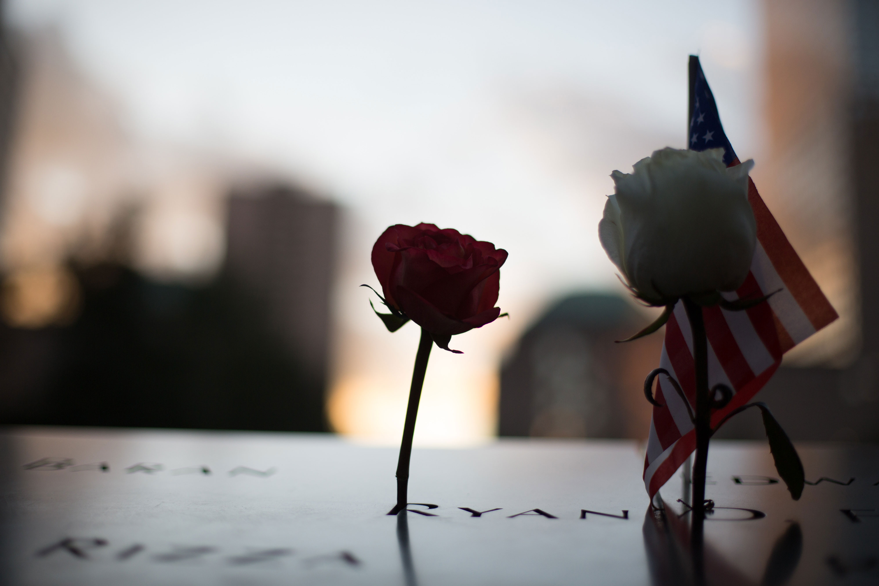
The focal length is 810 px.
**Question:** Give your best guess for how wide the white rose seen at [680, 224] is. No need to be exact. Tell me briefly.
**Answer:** About 5 centimeters.

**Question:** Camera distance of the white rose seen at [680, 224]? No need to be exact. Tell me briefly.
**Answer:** 29 centimeters.

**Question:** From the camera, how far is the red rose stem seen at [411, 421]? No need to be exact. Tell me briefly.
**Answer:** 33 centimeters from the camera.

